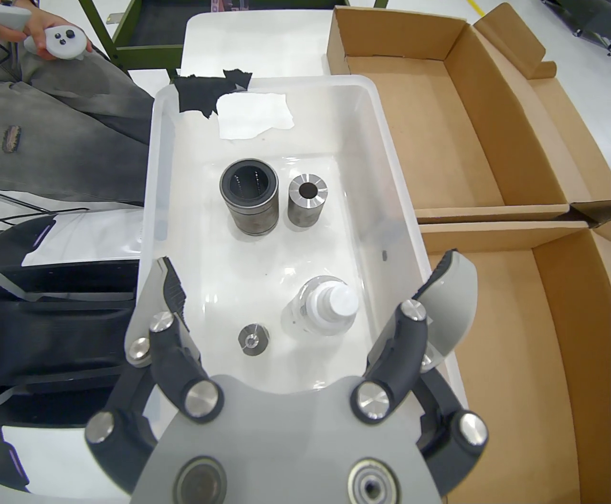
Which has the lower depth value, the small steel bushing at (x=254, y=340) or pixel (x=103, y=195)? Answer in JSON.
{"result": "small steel bushing at (x=254, y=340)"}

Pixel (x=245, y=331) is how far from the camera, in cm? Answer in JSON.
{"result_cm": 19.4}

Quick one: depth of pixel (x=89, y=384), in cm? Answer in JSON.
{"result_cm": 45.8}

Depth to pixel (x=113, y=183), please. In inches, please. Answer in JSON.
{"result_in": 19.1}

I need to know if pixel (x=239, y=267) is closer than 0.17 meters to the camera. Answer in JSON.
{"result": false}

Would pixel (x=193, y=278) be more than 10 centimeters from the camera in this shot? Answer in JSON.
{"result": true}

